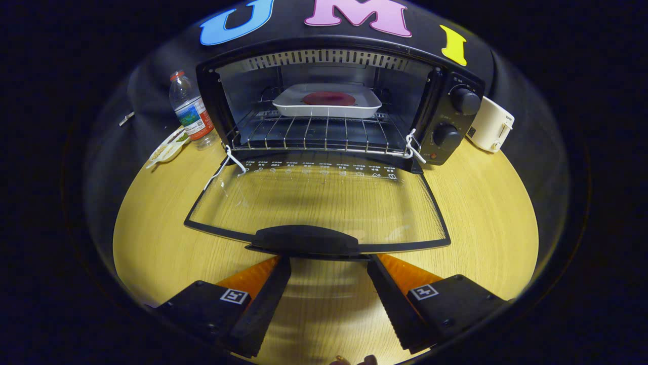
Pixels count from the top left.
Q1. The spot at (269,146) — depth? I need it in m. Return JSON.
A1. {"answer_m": 0.207}

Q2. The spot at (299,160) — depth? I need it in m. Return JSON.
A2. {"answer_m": 0.221}

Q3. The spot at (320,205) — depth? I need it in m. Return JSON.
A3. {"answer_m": 0.185}

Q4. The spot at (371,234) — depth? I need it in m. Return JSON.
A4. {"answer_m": 0.164}

